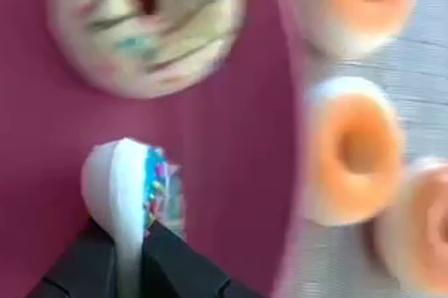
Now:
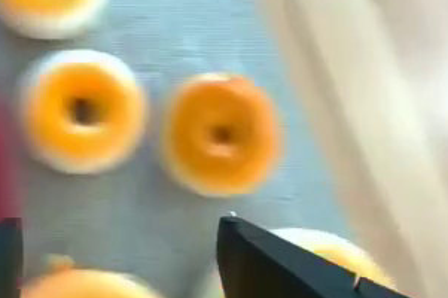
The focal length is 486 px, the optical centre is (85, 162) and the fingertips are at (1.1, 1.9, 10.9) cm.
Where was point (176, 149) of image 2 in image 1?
[408, 231]
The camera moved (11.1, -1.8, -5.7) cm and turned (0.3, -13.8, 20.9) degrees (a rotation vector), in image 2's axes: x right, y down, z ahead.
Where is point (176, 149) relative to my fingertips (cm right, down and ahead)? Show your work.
Match in image 1: (408, 231)
Lens distortion: small
With the camera's turn undone = (408, 231) rotated by (-0.3, 13.8, -20.9) degrees = (617, 78)
Disparity in x = 617 - 176 = 441 px
Pixels from centre = 617 - 85 = 532 px
Depth = (focal length * move right - pixels from centre * move ahead) / disparity = (486 * 11.1 - 532 * (-5.7)) / 441 = (5394.6 - (-3032.4)) / 441 = 8427 / 441 = 19.1 cm
Right of the camera = (x - centre x) * depth / focal length = (176 - 85) * 19.1 / 486 = 3.6 cm
Down from the camera = (y - centre y) * depth / focal length = (149 - 162) * 19.1 / 486 = -0.5 cm
Offset = (right, down, depth) - fingertips = (3.6, -0.5, 19.1) - (1.1, 1.9, 10.9) = (2.5, -2.4, 8.2) cm
Between the fingers? no
